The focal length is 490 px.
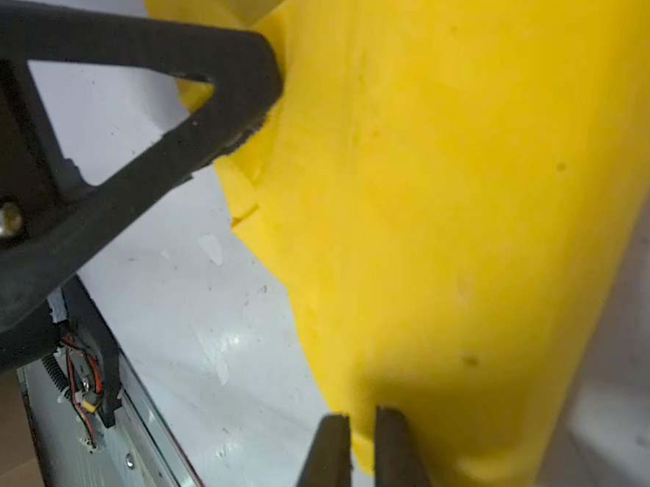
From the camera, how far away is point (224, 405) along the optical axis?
0.212 metres

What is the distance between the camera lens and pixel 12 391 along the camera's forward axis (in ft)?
2.612

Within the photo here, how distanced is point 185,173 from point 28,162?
3.4 cm

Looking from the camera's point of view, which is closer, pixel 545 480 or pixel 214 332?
pixel 545 480

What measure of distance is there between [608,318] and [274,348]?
4.30 inches

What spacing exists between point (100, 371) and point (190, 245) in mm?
182

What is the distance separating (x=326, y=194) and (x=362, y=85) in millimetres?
31

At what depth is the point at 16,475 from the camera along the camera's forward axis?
2.352ft

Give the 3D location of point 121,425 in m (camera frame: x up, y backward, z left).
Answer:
(-0.107, -0.355, 0.131)

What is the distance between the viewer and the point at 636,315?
7.5 cm

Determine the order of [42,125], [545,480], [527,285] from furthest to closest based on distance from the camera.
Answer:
[42,125], [545,480], [527,285]

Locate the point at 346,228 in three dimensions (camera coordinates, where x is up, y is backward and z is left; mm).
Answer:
(4, -103, -5)

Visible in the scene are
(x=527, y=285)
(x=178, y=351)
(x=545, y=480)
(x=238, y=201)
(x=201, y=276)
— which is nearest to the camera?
(x=527, y=285)

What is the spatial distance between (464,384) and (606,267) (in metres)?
0.031

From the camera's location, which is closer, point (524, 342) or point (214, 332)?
point (524, 342)

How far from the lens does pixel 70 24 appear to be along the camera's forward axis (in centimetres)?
9.6

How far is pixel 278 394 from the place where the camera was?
17.3cm

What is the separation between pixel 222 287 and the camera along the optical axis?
185 mm

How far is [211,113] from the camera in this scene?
0.108m

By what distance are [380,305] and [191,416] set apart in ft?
0.580

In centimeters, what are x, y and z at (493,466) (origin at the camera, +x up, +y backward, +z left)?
(-3.5, -9.2, -3.0)

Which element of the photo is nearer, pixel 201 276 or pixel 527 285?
pixel 527 285

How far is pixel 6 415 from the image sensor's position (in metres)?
0.766
